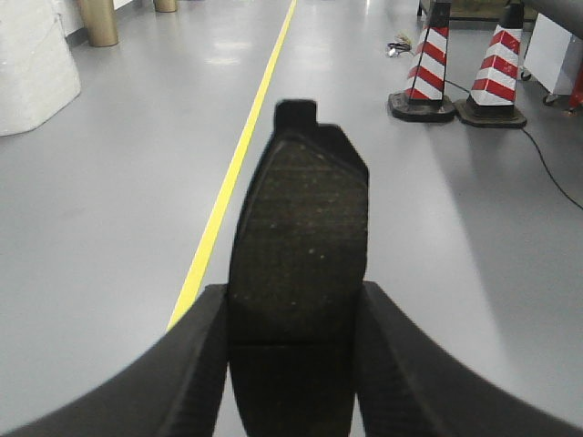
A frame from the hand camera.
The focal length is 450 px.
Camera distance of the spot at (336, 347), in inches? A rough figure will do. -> 5 inches from the camera.
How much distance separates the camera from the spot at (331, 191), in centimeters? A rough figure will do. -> About 12 centimeters from the camera.
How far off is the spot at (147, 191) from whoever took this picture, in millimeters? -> Close to 2000 millimeters.
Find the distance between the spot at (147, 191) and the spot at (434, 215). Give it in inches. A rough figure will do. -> About 49 inches apart.
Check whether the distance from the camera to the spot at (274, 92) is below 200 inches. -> yes
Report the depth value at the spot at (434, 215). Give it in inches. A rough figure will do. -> Roughly 74 inches.
